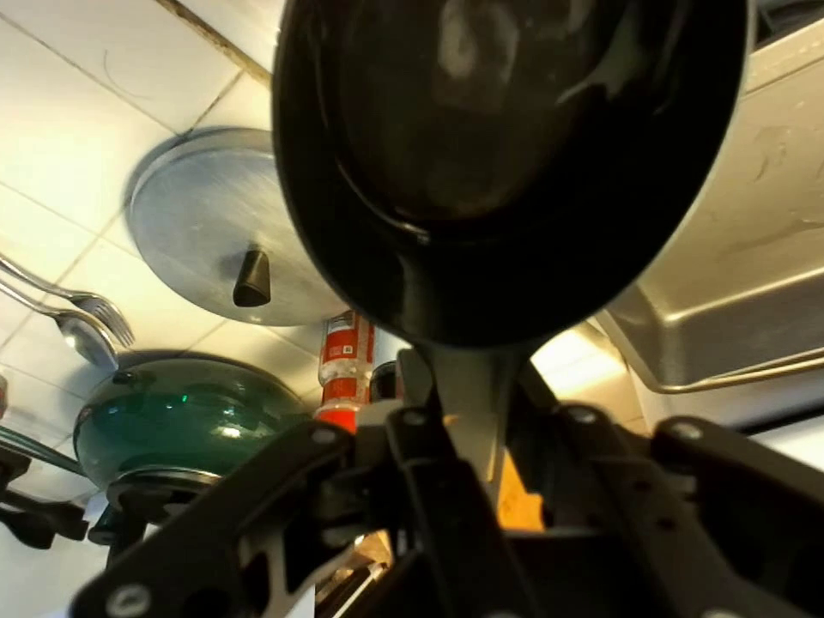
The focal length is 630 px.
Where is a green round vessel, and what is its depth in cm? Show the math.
Pixel: (178, 419)
Edge pixels: (186, 358), (194, 479)
Size in pixels = √((194 − 186)² + (479 − 358)²) = 121 px
Actual size ≈ 10.0 cm
Distance = focal length × actual size / size in pixels = 630 × 10.0 / 121 = 52.1 cm
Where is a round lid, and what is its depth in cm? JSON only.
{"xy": [209, 221], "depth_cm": 37.3}
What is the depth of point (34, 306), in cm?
47.2
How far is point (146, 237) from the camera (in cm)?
38.7
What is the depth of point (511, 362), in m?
0.142
